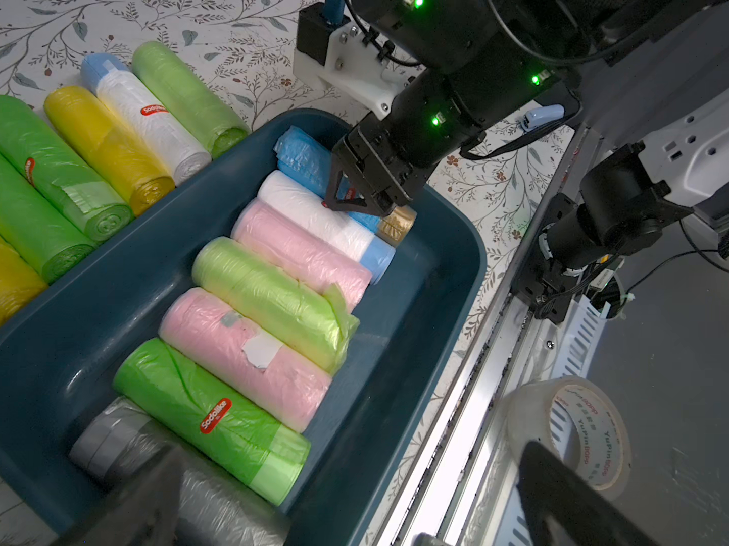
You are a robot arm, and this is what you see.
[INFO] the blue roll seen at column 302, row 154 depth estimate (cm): 34
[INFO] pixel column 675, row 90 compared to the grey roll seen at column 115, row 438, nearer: grey roll seen at column 115, row 438
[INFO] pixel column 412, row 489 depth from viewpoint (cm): 30
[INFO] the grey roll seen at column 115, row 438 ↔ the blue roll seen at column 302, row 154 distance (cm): 26
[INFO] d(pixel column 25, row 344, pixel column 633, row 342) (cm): 61
